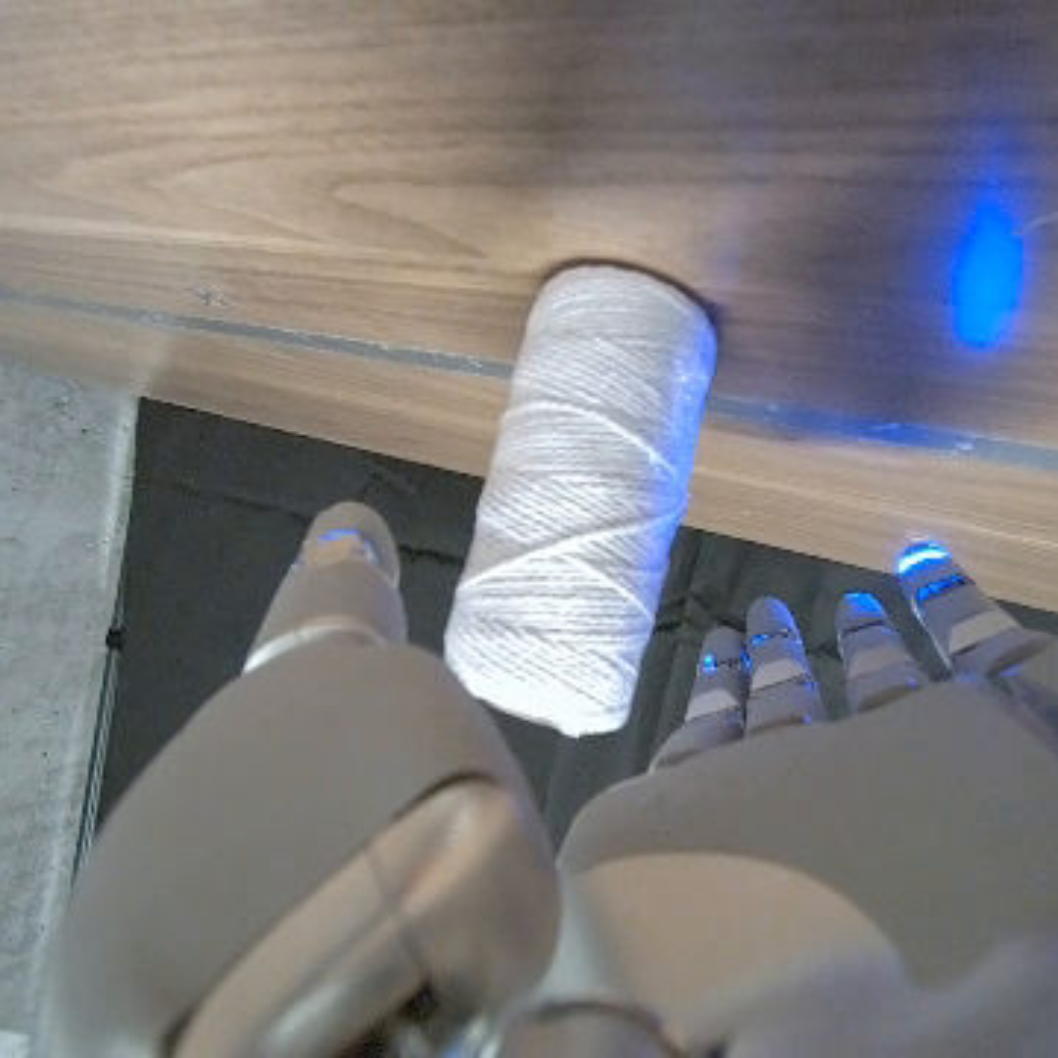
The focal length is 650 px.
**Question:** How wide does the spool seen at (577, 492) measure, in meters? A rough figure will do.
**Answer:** ~0.05 m.

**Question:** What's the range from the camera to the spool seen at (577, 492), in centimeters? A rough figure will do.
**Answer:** ~14 cm.

